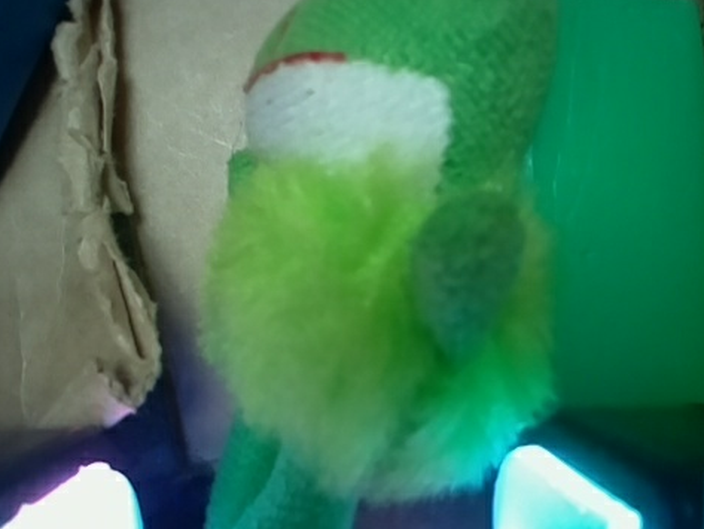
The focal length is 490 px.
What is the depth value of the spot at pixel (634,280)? Roughly 6.9 centimetres from the viewpoint.
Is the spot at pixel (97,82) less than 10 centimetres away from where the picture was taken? yes
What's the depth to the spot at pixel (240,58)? It's about 7.8 centimetres away.
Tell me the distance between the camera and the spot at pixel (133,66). Its depth is about 7.7 centimetres.
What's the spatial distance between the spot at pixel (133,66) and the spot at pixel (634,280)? I get 8.2 centimetres.
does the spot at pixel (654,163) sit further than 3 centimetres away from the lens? yes
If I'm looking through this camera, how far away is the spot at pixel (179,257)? I'd estimate 7.7 centimetres.
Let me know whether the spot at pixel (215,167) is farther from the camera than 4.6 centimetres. yes
